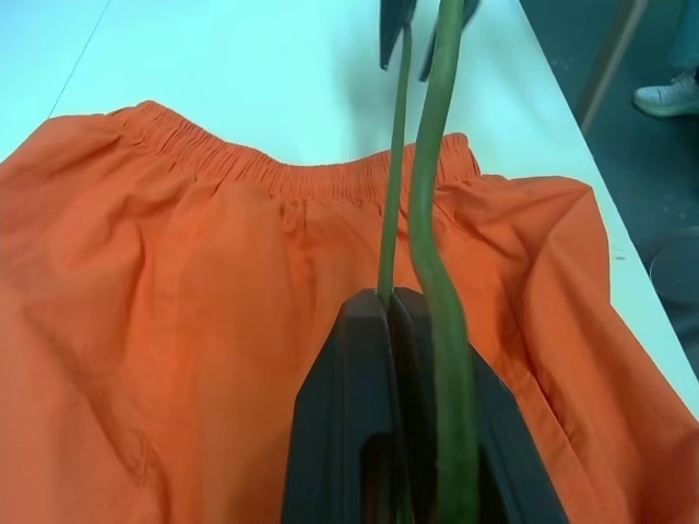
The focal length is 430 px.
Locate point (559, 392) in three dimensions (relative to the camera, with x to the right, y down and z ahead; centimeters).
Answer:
(7.6, 4.6, 15.5)

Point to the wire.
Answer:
[395, 165]

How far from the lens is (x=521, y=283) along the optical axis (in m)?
0.193

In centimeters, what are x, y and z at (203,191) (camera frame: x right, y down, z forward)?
(-8.0, -4.1, 23.8)

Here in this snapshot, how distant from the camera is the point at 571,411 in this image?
0.150 metres

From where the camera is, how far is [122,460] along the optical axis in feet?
0.522

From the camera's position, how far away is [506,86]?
0.940ft

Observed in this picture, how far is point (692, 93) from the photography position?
3.800 feet

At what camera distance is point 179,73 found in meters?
0.347

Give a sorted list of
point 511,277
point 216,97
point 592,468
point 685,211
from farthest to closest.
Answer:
point 685,211, point 216,97, point 511,277, point 592,468

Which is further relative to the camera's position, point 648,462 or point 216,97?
point 216,97

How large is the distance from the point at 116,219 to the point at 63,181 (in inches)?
1.38

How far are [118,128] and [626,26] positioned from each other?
2.350ft

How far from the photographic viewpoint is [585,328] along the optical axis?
0.530 feet

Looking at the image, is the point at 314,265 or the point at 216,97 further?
the point at 216,97

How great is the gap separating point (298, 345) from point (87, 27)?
1.380 ft

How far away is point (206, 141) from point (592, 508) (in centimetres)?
25.2

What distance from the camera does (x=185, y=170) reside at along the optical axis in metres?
0.247
